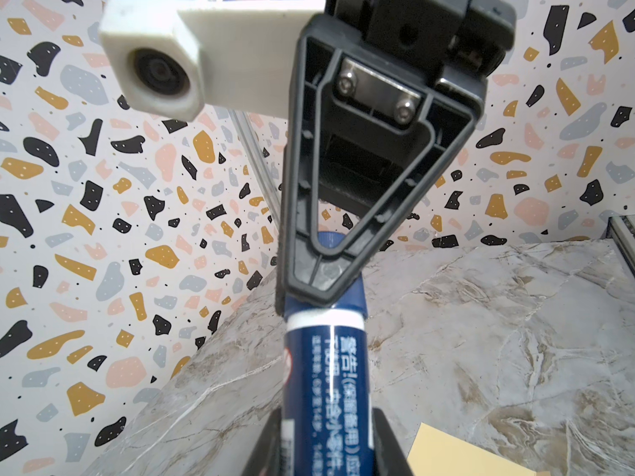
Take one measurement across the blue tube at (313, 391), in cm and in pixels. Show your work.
Real size ~ 2.2 cm
Edges: (283, 391), (369, 391)
Size in the image = 369 - 283 = 86 px
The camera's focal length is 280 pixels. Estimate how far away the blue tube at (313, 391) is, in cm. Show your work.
Distance from the camera = focal length * real size / size in the image = 280 * 2.2 / 86 = 7.2 cm
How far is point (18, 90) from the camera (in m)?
0.400
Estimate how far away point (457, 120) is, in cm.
10.0
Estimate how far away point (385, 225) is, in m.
0.089
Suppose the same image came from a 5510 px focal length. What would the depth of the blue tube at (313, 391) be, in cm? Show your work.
Distance from the camera = focal length * real size / size in the image = 5510 * 2.2 / 86 = 141.0 cm
